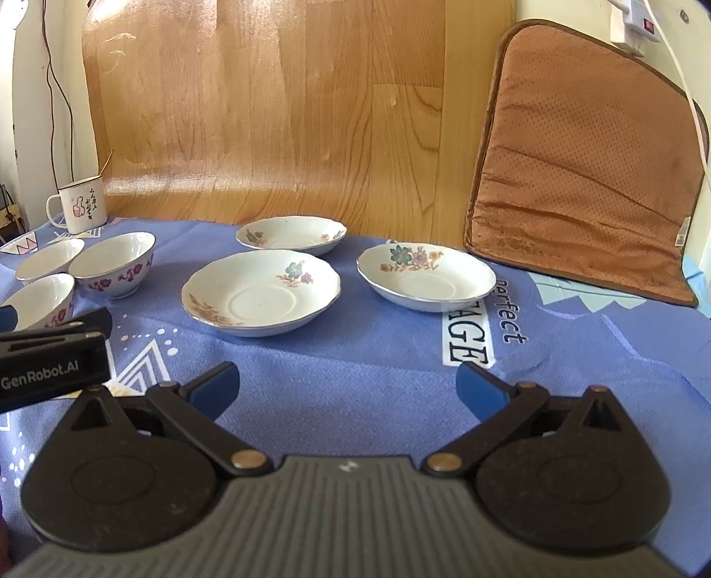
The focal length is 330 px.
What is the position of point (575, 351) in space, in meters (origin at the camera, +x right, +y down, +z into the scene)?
(0.160, 0.047, 0.187)

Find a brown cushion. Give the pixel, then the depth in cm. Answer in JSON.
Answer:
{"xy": [587, 187], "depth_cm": 32.8}

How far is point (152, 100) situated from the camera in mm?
435

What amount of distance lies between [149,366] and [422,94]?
398 millimetres

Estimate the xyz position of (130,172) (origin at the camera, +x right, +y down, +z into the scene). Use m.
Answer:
(-0.414, -0.216, 0.513)

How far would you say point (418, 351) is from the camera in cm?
20.1

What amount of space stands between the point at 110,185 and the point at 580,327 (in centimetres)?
75.8

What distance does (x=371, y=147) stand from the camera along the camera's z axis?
405 millimetres

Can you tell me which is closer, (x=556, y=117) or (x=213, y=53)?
(x=556, y=117)

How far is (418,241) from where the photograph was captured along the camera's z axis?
396 mm

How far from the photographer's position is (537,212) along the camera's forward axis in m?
0.362

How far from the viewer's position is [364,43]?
334 millimetres

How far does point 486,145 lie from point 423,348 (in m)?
0.285

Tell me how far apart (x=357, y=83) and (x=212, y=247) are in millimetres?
270

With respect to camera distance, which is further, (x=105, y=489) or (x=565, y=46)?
(x=565, y=46)

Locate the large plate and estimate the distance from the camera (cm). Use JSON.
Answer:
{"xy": [262, 294], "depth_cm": 25.6}

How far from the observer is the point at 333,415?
15.7cm

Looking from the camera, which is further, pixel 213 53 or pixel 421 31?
pixel 213 53

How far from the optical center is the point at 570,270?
0.304 meters
